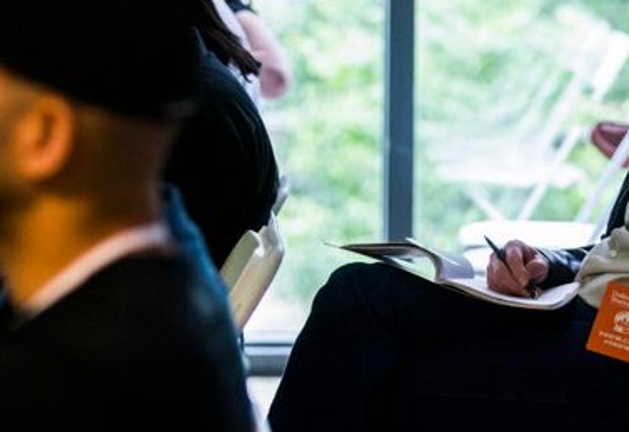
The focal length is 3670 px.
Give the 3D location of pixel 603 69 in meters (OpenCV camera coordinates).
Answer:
(0.96, -0.49, 12.12)

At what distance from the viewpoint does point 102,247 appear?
272 cm

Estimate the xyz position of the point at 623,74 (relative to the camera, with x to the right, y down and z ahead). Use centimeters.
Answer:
(103, -47, 1225)

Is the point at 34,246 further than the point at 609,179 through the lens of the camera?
No

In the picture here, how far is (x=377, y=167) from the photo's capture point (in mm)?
12262

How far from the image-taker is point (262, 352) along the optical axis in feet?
40.5

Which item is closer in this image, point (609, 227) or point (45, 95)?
point (45, 95)

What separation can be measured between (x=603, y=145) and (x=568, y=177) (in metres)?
1.48

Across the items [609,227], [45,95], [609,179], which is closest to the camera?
[45,95]

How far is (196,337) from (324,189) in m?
9.67

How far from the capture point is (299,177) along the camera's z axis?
1228 cm

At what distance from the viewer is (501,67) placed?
12322mm

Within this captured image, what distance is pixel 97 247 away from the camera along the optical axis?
2720 millimetres

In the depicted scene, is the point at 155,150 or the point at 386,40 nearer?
the point at 155,150

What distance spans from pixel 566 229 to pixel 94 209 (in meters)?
7.52

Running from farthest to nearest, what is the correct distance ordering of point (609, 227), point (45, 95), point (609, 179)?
point (609, 179) > point (609, 227) > point (45, 95)

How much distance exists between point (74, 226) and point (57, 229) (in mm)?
13

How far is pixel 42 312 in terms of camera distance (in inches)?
104

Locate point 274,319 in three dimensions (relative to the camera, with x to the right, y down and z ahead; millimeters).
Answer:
(-138, 357, 12640)

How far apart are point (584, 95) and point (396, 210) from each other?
0.79 meters

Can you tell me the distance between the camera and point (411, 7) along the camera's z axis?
1196cm

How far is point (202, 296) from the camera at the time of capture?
2.72 metres

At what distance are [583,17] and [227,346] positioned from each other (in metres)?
9.61
